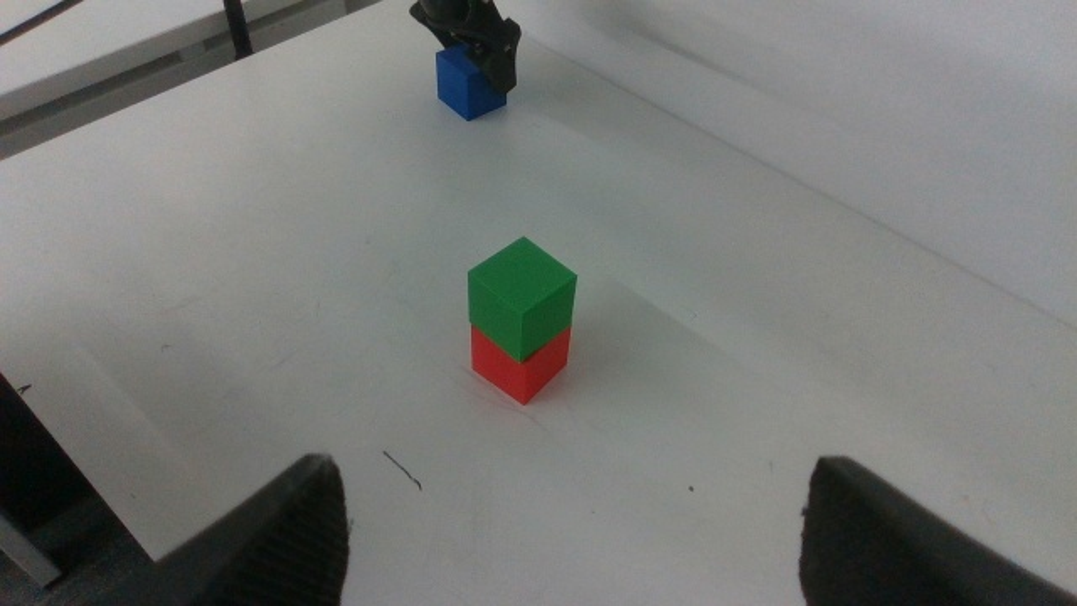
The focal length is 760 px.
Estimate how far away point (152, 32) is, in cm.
80.3
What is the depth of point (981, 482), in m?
0.527
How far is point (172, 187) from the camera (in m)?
0.667
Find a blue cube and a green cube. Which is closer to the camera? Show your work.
Blue cube: at (468, 95), depth ≈ 73.1 cm
Green cube: at (522, 285), depth ≈ 47.9 cm
Comparison: 47.9 < 73.1
Answer: green cube
